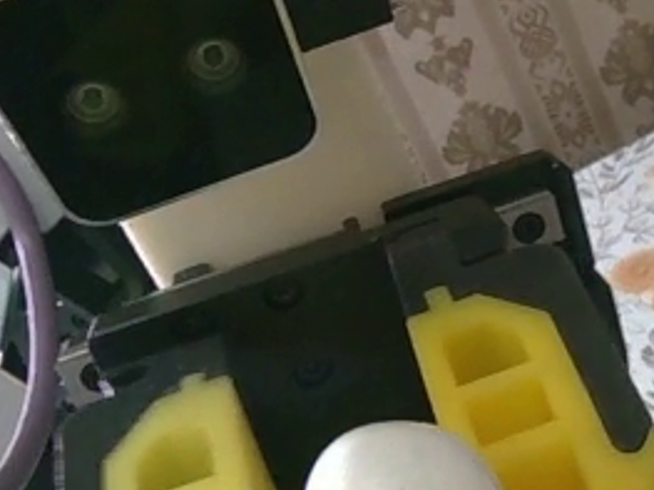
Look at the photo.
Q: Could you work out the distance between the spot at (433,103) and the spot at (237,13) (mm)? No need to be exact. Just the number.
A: 635
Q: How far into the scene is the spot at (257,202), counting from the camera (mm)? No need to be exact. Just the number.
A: 170
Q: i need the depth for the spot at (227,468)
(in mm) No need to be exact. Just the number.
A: 130
